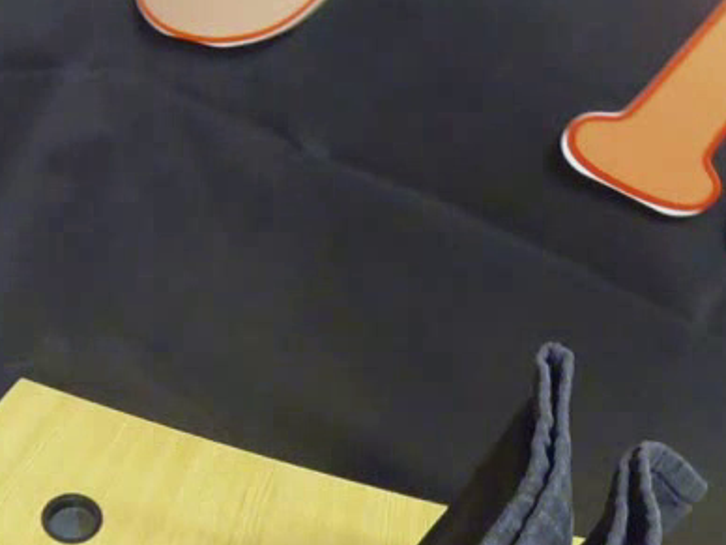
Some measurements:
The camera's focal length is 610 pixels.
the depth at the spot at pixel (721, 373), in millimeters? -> 396 millimeters.
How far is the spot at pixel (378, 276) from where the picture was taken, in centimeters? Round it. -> 44 centimeters.
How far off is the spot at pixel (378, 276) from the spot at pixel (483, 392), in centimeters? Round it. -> 14 centimeters.
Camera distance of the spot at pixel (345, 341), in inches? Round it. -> 19 inches.
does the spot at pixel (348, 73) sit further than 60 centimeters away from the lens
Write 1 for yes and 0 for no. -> 0
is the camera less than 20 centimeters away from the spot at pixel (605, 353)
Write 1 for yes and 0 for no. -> 0
